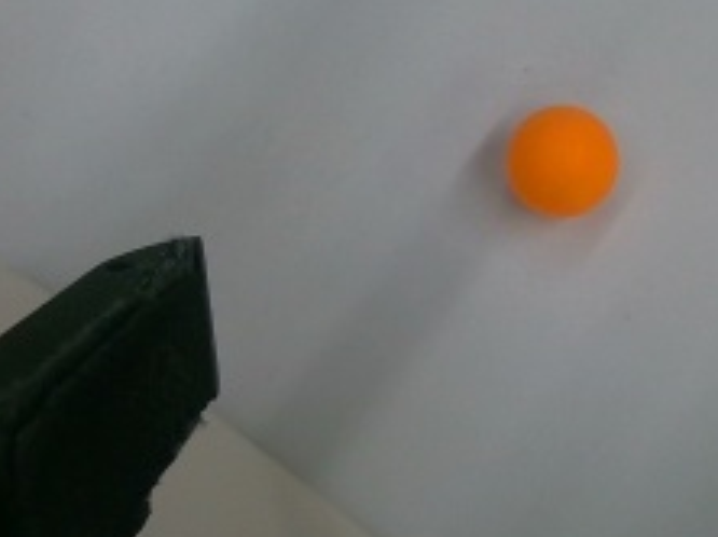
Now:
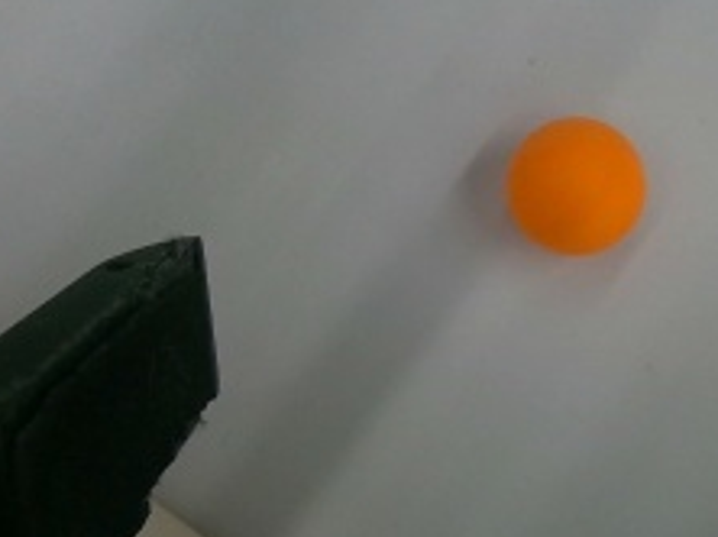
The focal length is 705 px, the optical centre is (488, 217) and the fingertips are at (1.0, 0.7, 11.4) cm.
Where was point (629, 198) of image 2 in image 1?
[607, 174]
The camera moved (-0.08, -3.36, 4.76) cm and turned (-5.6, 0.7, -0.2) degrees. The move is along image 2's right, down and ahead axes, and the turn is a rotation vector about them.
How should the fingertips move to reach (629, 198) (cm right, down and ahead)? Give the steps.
Same point in image 1: (607, 174)
Lens distortion: small
With the camera's turn undone = (607, 174) rotated by (5.6, -0.7, 0.2) degrees = (600, 105)
Parallax in y = 105 − 198 = -93 px
Pixels from centre = 105 − 217 = -112 px
Depth = (focal length × move down − pixels from centre × move ahead) ÷ parallax = (705 × (-3.36) − (-112) × 4.76) ÷ (-93) = (-2368.8 − (-533.12)) ÷ (-93) = -1835.68 ÷ (-93) = 19.7 cm
Right of the camera = (x − centre x) × depth ÷ focal length = (629 − 488) × 19.7 ÷ 705 = 3.9 cm
Down from the camera = (y − centre y) × depth ÷ focal length = (198 − 217) × 19.7 ÷ 705 = -0.5 cm
From the fingertips = (right, down, depth) − fingertips = (3.9, -0.5, 19.7) − (1.0, 0.7, 11.4) = (2.9, -1.2, 8.3) cm
If I closed now, would that point be between the fingertips? no
